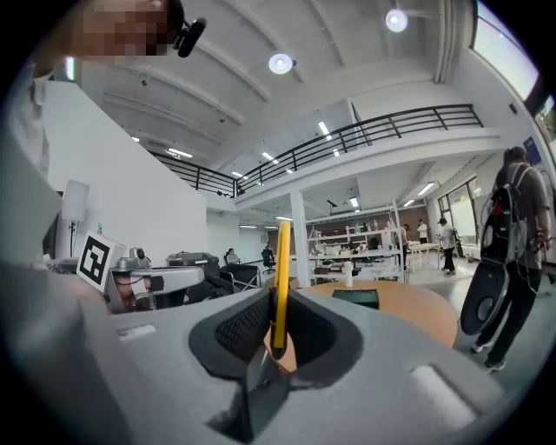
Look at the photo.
Q1. Kindly provide the distance between pixel <165, 242> and pixel <203, 214>. (Unit: m) Roughly is fine.
A1. 0.9 m.

Q2. Is pixel <348, 171> more than 2 m from where the picture was taken?
A2. Yes.

Q3. Compute the depth of pixel <165, 242> in camera coordinates. (Unit: m) Roughly is fine.
A3. 1.3 m.

Q4. Report the depth value at pixel <209, 228>. (Unit: m) Roughly is fine.
A4. 4.6 m.

Q5. How far is pixel <173, 155> from where the picture was taken, in m? Roughly is fine.
A5. 4.5 m.

Q6. What's the length of the vector from pixel <380, 162> to pixel <243, 112>, in m? Roughly is fine.
A6. 4.8 m.

